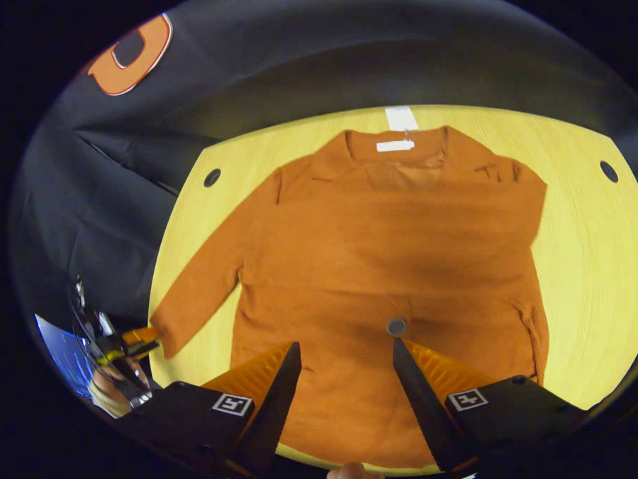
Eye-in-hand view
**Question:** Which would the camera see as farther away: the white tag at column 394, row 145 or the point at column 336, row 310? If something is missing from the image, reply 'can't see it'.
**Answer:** The white tag at column 394, row 145

